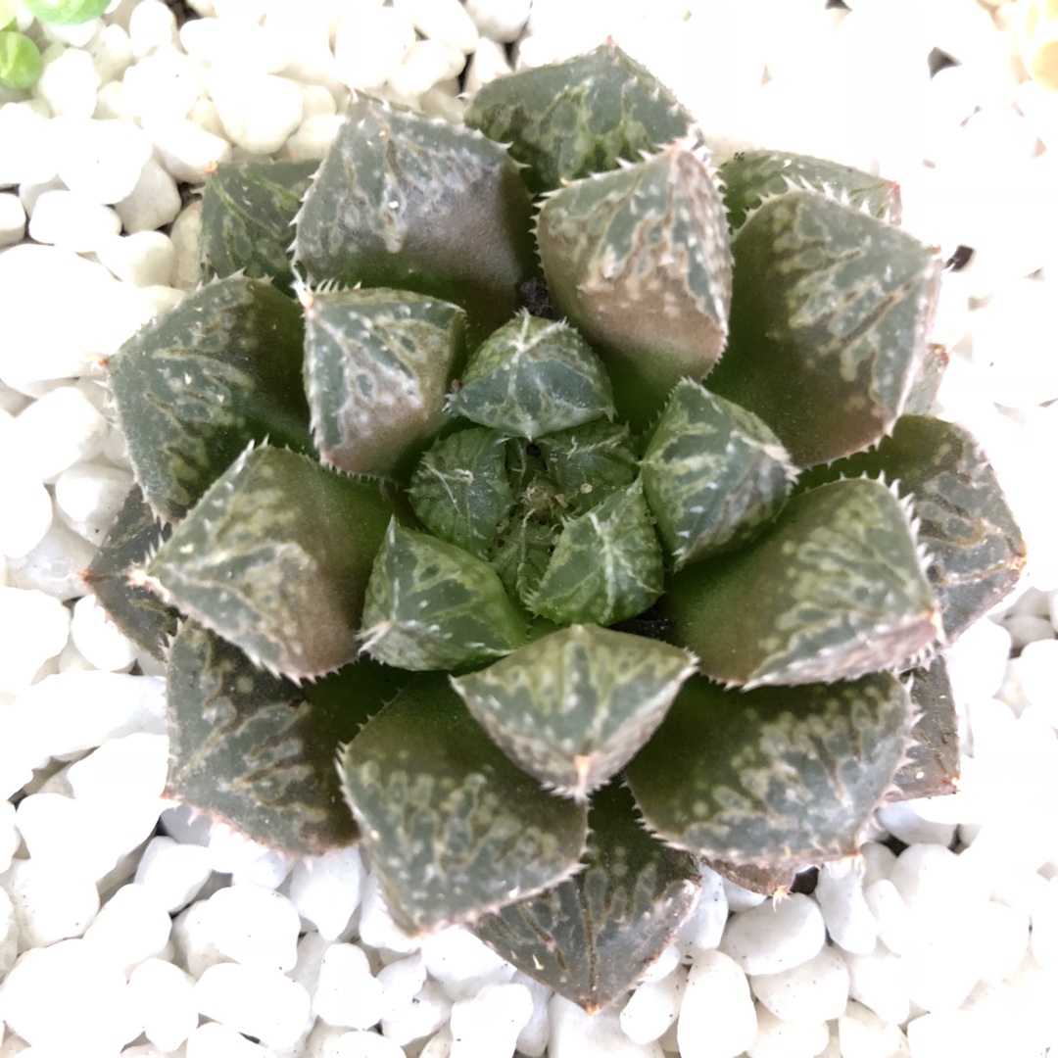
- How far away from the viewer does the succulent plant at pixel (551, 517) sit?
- 0.137 meters
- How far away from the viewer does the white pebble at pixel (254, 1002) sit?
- 0.141 meters
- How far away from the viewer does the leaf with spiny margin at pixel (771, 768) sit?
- 0.121 meters
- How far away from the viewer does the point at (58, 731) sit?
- 0.145 meters
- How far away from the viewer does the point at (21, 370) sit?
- 0.146 meters
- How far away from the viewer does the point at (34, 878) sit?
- 0.143 meters
